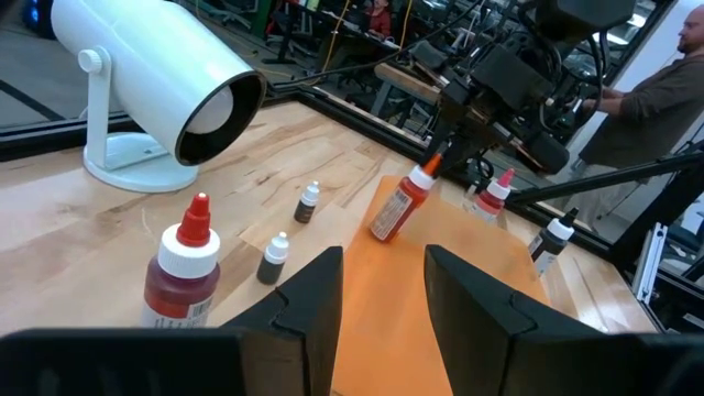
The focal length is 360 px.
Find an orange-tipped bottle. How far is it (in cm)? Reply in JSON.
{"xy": [411, 191], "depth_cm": 39.1}
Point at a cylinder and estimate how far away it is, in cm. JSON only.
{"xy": [189, 89], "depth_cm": 27.3}
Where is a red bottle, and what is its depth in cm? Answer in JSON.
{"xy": [184, 268], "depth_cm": 16.9}
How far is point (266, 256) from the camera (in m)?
0.289
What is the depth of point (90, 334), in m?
0.035
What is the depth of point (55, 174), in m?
0.310
